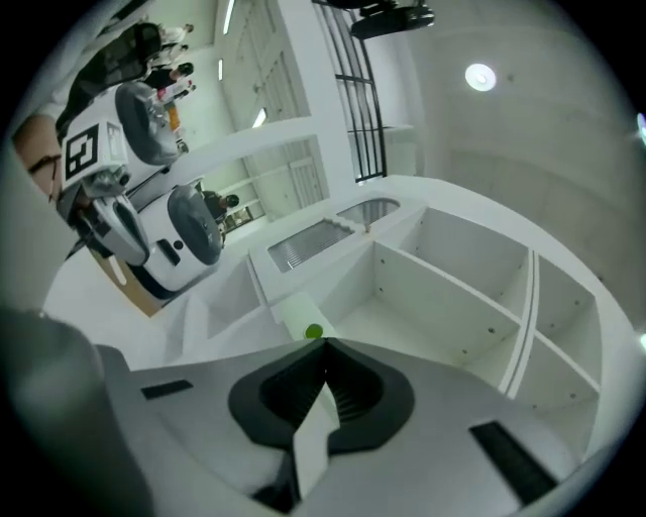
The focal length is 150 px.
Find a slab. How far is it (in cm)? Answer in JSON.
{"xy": [295, 314], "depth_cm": 23.6}
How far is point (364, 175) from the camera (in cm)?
228.4
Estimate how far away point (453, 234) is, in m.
0.46
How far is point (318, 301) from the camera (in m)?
0.39
